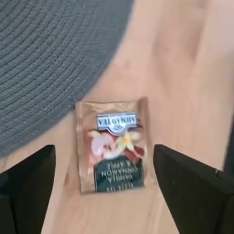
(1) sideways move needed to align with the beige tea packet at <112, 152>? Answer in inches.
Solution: Right by 0.4 in
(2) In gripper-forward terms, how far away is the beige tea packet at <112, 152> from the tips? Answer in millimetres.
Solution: 56 mm
